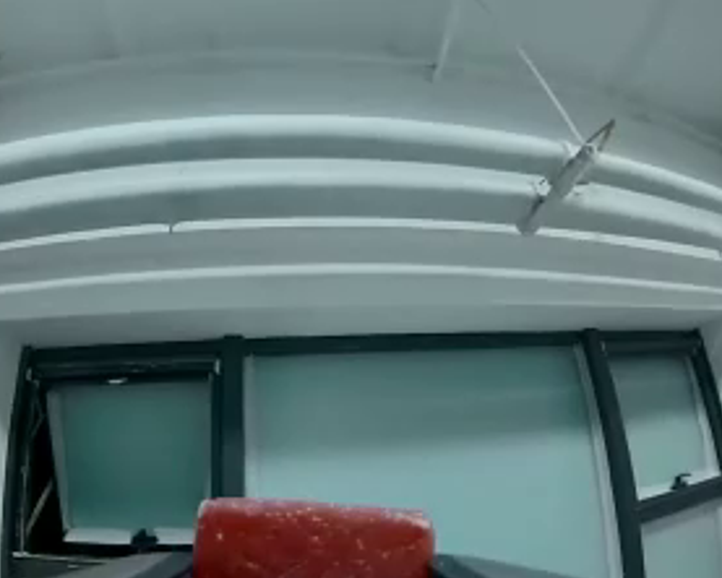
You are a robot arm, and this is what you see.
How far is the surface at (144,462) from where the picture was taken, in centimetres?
138.7
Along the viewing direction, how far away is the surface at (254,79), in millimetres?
1853
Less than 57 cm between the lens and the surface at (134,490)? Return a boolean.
false
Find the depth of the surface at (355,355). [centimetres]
166.3
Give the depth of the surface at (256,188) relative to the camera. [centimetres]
113.7
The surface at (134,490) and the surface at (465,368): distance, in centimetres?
154.9
